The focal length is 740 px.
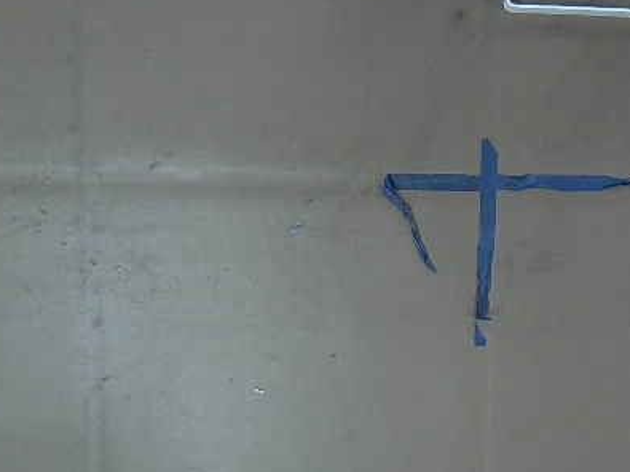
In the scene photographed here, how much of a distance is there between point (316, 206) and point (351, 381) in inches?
4.45

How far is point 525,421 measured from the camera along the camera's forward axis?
17.88 inches

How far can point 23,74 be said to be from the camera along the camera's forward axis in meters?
0.481

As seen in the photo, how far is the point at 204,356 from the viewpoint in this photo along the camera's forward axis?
0.479 meters

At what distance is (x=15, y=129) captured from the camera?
484 millimetres

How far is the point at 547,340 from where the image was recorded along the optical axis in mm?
449

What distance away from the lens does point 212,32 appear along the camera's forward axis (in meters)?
0.463

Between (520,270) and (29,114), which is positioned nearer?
(520,270)

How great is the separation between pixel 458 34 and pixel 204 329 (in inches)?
9.46

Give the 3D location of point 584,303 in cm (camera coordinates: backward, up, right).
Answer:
(-44.4, -4.2, 16.6)

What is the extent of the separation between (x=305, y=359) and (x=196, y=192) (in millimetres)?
125

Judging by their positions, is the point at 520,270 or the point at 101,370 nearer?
the point at 520,270

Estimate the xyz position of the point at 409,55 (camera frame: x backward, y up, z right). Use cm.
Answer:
(-44.8, 10.9, 5.7)

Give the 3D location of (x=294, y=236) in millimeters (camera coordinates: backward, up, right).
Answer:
(-466, -1, -13)

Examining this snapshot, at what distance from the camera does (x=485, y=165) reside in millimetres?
446

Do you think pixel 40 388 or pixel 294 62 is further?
pixel 40 388

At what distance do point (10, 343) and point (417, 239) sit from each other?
26.9 centimetres

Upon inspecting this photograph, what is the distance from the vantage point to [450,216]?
0.452 metres

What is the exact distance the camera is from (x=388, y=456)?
0.468 m

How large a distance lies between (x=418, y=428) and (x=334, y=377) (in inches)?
2.47

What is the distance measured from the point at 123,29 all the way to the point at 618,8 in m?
0.297
